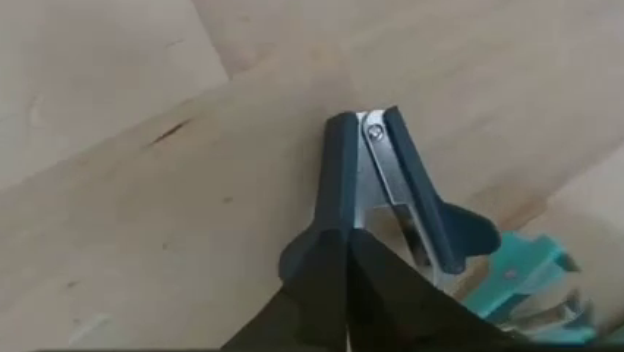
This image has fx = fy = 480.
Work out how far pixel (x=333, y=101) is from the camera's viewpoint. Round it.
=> Looks like 14 cm.
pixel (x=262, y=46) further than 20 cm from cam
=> No.
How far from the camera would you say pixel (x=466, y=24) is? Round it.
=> I'd say 15 cm.
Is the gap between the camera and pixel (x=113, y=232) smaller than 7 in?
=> Yes.
